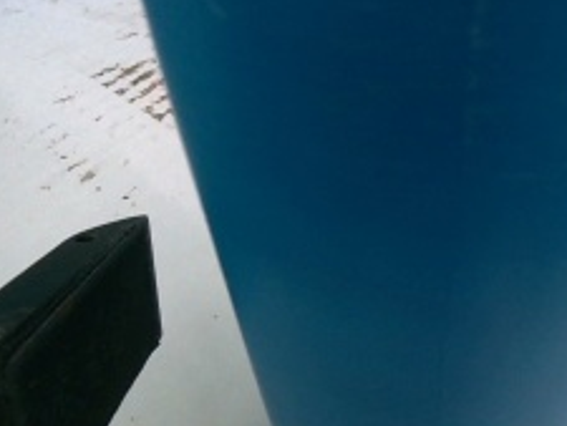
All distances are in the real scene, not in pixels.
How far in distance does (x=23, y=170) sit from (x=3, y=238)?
37mm

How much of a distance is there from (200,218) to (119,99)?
94 millimetres

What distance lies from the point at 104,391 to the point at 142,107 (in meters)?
0.19

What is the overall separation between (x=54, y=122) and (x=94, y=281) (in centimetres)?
20.0

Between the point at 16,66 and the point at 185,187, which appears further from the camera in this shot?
the point at 16,66

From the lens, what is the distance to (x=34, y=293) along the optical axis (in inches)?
2.84

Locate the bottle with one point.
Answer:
[454, 157]

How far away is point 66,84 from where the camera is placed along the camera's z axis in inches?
10.93

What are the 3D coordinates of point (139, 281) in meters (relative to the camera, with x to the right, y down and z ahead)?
(-0.022, 0.011, 0.090)

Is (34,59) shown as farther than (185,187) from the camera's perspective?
Yes

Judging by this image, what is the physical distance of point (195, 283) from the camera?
0.18 meters

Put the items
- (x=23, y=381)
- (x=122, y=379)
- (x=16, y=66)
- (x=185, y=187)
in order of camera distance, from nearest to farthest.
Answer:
1. (x=23, y=381)
2. (x=122, y=379)
3. (x=185, y=187)
4. (x=16, y=66)

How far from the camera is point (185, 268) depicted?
0.18m

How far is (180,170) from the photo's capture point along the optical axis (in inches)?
8.65

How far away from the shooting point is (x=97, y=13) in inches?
13.11

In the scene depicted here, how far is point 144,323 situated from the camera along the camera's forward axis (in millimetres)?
92

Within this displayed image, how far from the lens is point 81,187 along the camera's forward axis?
22.0 centimetres

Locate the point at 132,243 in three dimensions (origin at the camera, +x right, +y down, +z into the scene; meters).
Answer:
(-0.023, 0.005, 0.087)
